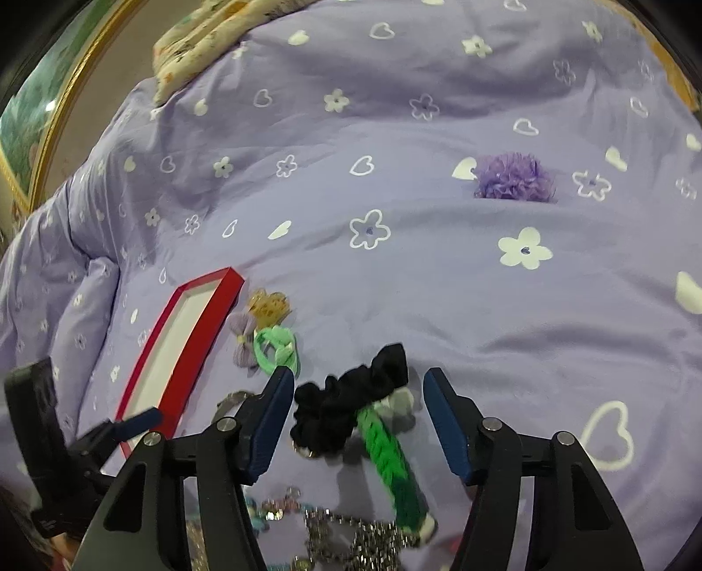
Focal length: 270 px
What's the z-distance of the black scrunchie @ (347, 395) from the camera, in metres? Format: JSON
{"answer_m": 0.13}
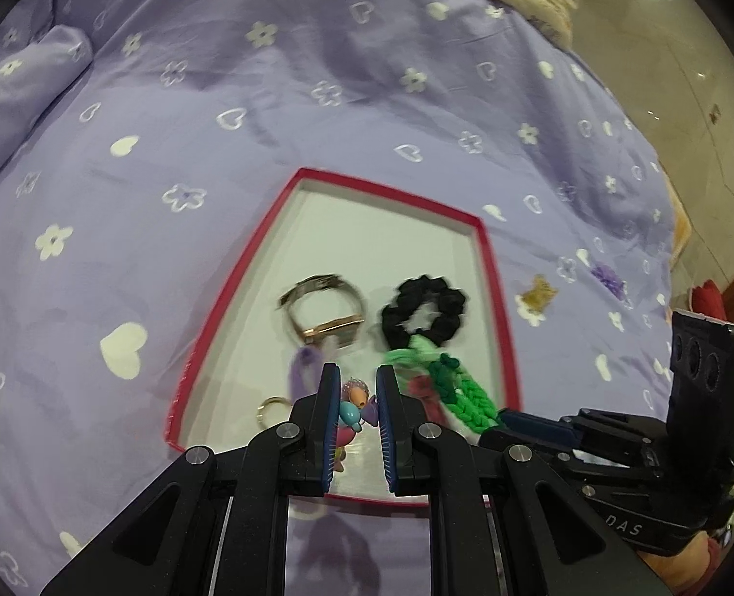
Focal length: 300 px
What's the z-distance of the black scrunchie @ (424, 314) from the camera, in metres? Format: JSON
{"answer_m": 0.23}
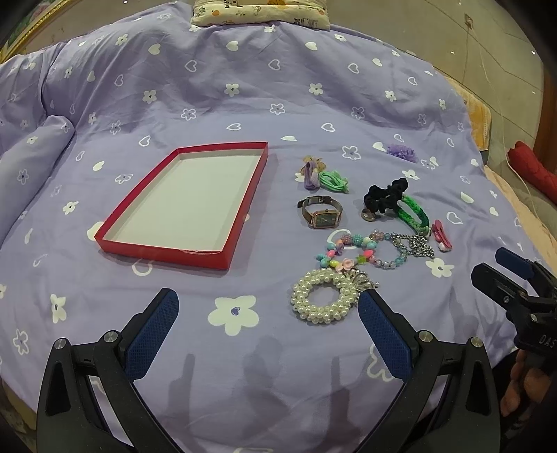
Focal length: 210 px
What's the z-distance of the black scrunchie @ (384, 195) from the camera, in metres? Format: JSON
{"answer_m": 0.28}
